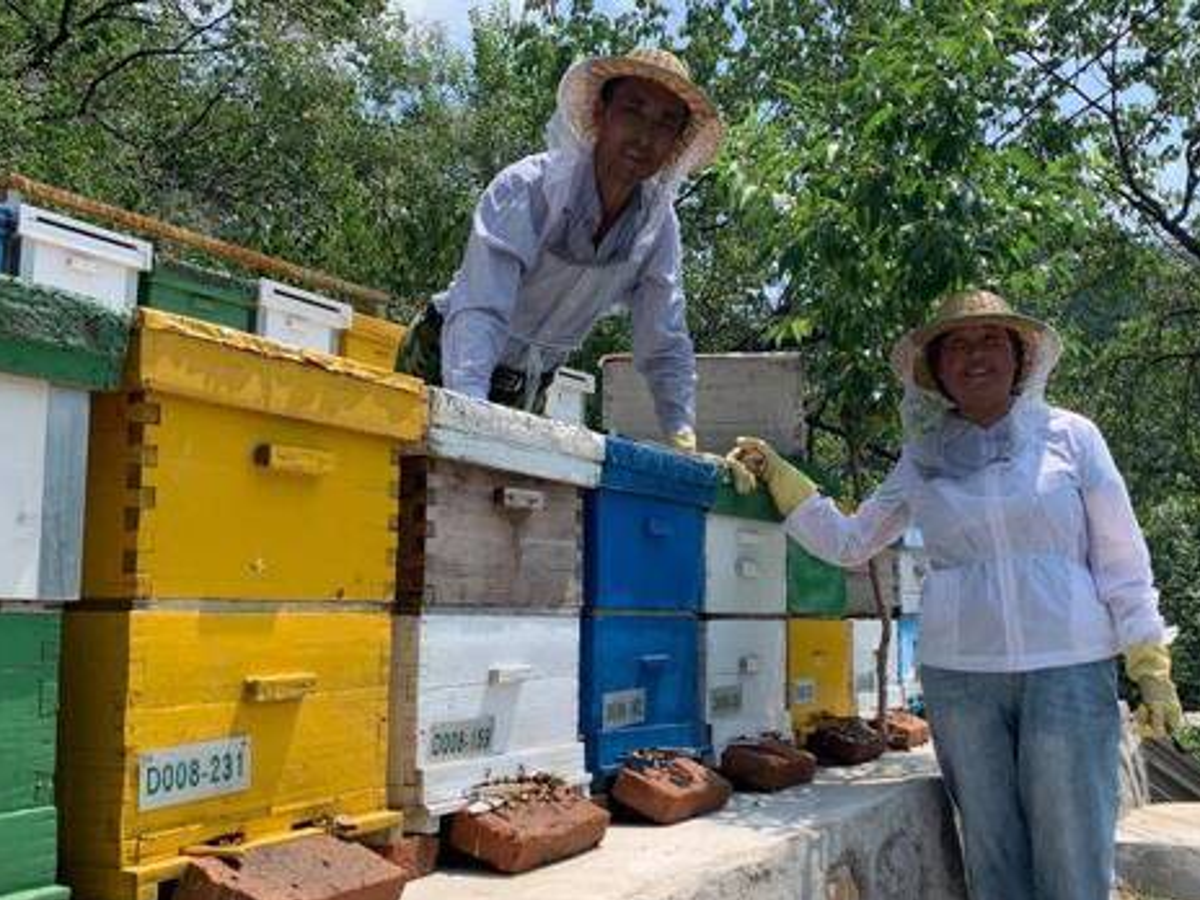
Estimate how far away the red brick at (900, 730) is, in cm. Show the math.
Opposite edges: (871, 725), (928, 725)
True size ≈ 19.8 cm
Apparent size = 928 − 871 = 57 px
Focal length ≈ 1320 px
Distance = focal length × true size ÷ apparent size = 1320 × 19.8 ÷ 57 = 458.5 cm
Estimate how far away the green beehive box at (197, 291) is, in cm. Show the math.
Opposite edges: (141, 278), (257, 307)
True size ≈ 41.6 cm
Apparent size = √((257 − 141)² + (307 − 278)²) = 120 px
Distance = focal length × true size ÷ apparent size = 1320 × 41.6 ÷ 120 = 457.6 cm
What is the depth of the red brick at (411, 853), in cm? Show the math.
Opposite edges: (376, 850), (439, 850)
True size ≈ 10.9 cm
Apparent size = 439 − 376 = 63 px
Distance = focal length × true size ÷ apparent size = 1320 × 10.9 ÷ 63 = 228.4 cm
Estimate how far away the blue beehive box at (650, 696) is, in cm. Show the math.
Opposite edges: (602, 612), (602, 780)
True size ≈ 37.8 cm
Apparent size = 780 − 612 = 168 px
Distance = focal length × true size ÷ apparent size = 1320 × 37.8 ÷ 168 = 297.0 cm
